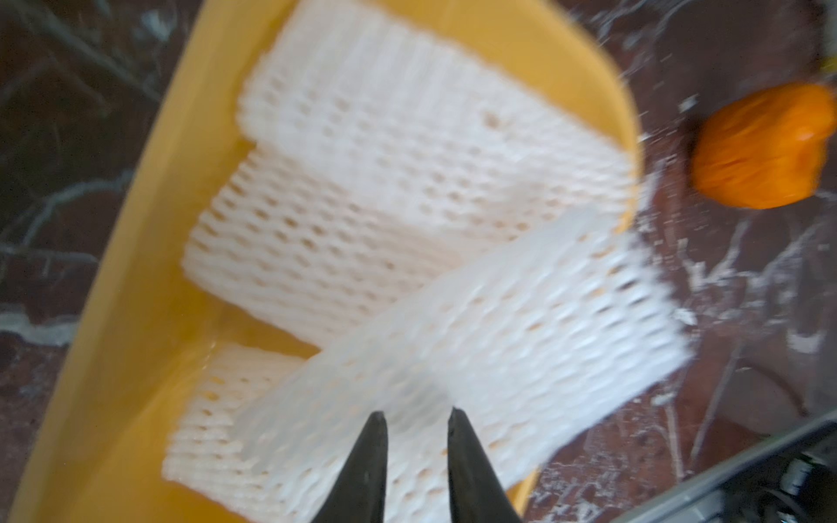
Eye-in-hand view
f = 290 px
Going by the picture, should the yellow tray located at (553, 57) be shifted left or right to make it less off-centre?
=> left
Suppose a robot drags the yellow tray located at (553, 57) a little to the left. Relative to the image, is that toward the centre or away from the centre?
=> toward the centre
